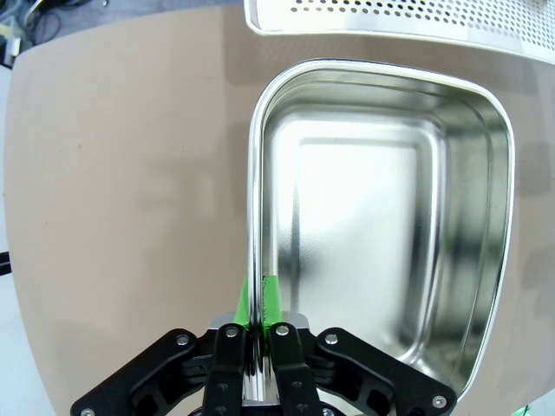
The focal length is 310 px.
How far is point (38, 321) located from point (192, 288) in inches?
8.60

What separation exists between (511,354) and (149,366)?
0.464 metres

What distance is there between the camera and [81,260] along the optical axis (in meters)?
0.295

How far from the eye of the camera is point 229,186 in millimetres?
293

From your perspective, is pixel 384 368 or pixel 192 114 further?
pixel 192 114

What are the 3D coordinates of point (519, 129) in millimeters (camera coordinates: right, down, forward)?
(309, -106, 294)

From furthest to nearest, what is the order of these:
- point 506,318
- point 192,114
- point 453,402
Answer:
point 506,318, point 192,114, point 453,402

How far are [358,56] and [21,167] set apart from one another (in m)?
0.397

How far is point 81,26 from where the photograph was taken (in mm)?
1102

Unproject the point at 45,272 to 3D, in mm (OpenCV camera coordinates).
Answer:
(-261, 67, 295)

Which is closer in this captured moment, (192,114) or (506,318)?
(192,114)

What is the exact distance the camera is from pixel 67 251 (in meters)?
0.294

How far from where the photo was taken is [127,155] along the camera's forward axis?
0.288 meters

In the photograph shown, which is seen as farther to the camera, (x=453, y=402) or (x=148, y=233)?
(x=148, y=233)

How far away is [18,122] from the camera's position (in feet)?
0.921

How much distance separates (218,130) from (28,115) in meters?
0.240

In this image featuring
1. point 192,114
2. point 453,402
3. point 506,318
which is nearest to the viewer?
point 453,402

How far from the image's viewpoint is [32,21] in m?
1.045

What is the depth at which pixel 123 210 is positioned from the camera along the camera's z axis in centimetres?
29.3

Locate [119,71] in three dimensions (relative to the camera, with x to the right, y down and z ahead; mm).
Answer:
(-159, -150, 281)

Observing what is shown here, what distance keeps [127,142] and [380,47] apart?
278mm

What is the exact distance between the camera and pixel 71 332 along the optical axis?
0.989 feet

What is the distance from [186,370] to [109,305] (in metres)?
0.249
